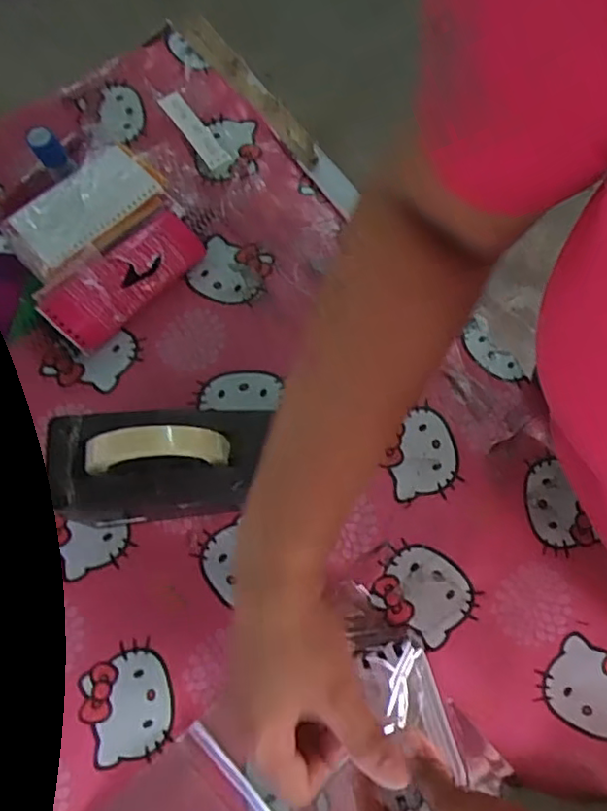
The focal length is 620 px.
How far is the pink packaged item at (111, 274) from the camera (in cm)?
59.8
